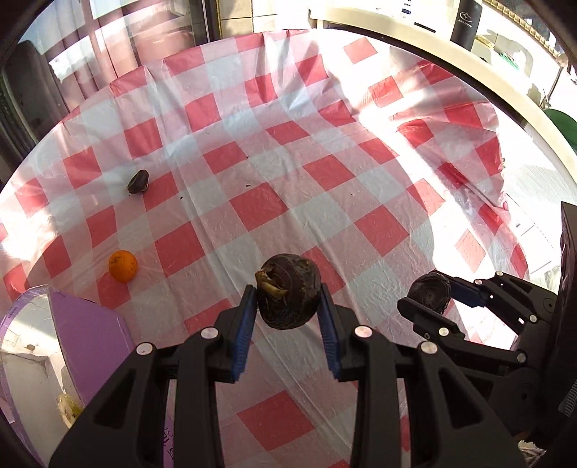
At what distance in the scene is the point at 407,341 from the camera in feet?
0.64

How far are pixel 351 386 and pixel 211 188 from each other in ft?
0.95

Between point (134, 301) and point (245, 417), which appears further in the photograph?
point (134, 301)

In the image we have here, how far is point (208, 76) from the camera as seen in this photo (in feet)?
0.86

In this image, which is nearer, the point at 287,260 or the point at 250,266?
the point at 287,260

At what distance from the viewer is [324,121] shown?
0.36 meters

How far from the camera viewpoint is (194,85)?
0.26 metres

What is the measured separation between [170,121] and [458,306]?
0.48 meters

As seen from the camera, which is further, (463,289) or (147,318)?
(147,318)

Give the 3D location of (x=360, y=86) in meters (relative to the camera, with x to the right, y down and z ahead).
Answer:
(0.136, -0.281, 0.329)

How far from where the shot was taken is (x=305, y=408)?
6.56 inches

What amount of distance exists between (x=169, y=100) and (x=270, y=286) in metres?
0.32

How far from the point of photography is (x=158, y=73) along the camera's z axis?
20.8 centimetres

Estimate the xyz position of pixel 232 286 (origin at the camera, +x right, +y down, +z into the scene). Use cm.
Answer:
(-5.7, 5.2, 22.4)

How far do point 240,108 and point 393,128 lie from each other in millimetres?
283

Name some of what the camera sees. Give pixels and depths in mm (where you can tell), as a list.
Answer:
- purple bag [90, 342]
- yellowish stem scar [271, 286]: 106 mm
- small orange [123, 265]: 201 mm
- red-and-white checked tablecloth [252, 205]: 272 mm
- small dark shrivelled fruit [138, 182]: 265 mm

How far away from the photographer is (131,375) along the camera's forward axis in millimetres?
50

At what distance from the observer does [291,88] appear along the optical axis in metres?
0.34
